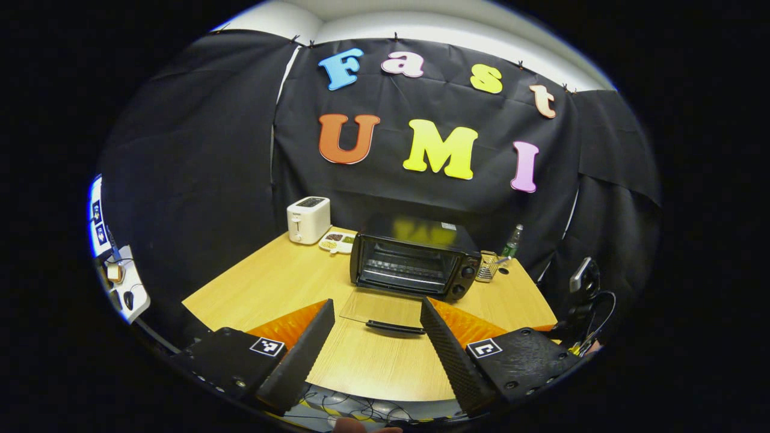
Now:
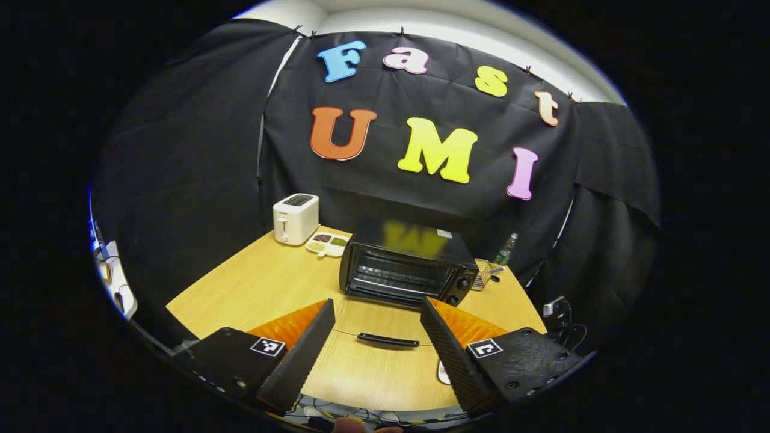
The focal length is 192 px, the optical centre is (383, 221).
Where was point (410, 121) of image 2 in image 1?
[412, 123]
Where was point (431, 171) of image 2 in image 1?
[435, 169]
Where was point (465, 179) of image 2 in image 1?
[469, 175]
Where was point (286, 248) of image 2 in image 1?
[299, 247]
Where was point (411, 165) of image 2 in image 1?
[415, 164]
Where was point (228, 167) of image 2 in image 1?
[242, 173]
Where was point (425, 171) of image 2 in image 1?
[430, 170]
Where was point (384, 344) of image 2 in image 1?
[392, 331]
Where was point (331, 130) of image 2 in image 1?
[338, 136]
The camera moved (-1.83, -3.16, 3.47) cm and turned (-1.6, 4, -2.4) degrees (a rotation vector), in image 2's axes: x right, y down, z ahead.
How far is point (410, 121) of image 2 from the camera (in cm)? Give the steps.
In image 1: (412, 123)
Lens distortion: too large to triangulate
Depth ≈ 74.2 cm
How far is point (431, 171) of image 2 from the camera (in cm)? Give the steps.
In image 1: (435, 169)
Lens distortion: too large to triangulate
Depth ≈ 81.2 cm
